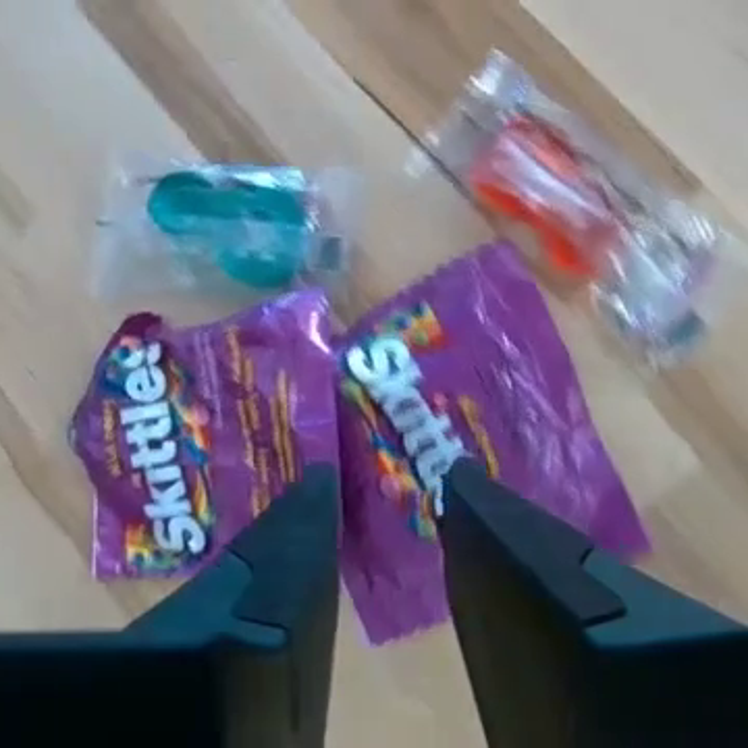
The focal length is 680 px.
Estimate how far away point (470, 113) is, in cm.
17.5
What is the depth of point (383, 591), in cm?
16.8
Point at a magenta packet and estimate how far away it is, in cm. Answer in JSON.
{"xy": [206, 416], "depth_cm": 17.6}
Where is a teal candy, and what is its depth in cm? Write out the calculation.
Location: (217, 215)
Edges: (149, 213), (304, 245)
Apparent size = √((304 - 149)² + (245 - 213)²) = 158 px
Physical size ≈ 4.3 cm
Depth = focal length × physical size / apparent size = 680 × 4.3 / 158 = 18.5 cm
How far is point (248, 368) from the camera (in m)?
0.173
